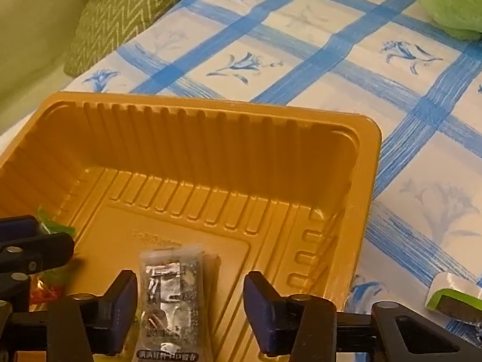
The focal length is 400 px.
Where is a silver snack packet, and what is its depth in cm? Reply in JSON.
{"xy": [172, 314], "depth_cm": 22.2}
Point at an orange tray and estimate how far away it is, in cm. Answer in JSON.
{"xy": [365, 158], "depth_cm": 19.4}
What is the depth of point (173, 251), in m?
0.251
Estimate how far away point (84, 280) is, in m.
0.282
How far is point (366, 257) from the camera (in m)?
0.230
